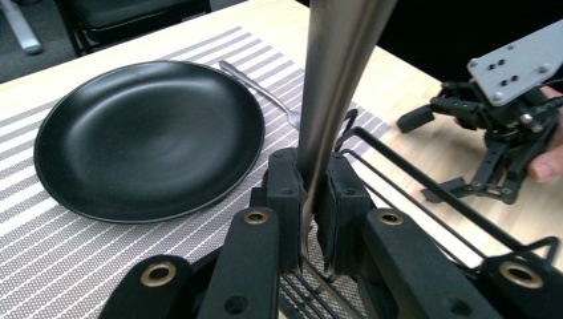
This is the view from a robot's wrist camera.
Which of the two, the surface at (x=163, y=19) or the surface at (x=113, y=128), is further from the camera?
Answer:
the surface at (x=163, y=19)
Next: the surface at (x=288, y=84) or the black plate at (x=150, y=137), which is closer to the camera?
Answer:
the black plate at (x=150, y=137)
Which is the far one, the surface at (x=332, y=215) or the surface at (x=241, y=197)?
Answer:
the surface at (x=241, y=197)
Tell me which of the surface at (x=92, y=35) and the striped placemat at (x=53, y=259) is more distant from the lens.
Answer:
the surface at (x=92, y=35)
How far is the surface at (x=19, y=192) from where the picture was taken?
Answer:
25.5 cm
